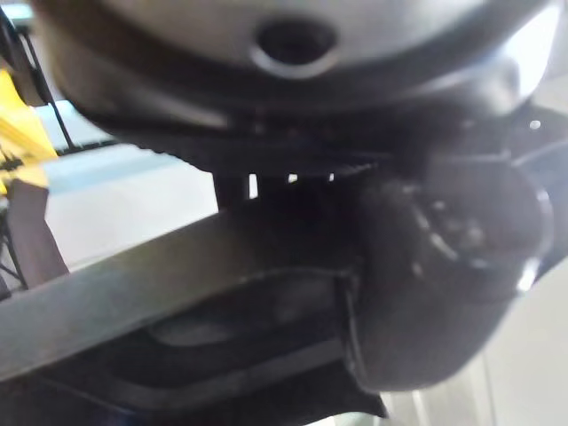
**Question:** Guess how far the surface at (103,289) is from the lens. Answer in mm. Leave out the unit.
**Answer:** 76

**Question:** Given 20 millimeters, is the surface at (488,71) nearer the camera than that? Write 1 for yes and 0 for no.
**Answer:** 0

**Question:** How much distance separates the camera from the surface at (497,171)? Answer in mm. Leave out the unit.
**Answer:** 47

**Question:** Can you measure the surface at (527,112) to the surface at (103,289)? Answer in mm. Leave out the unit.
**Answer:** 113

**Question:** how far is it the surface at (488,71) to the surface at (360,81)
Answer in mm. Leave out the unit.
**Answer:** 20

**Question:** Is the surface at (527,112) more distant from the camera than 30 millimeters? Write 1 for yes and 0 for no.
**Answer:** 1

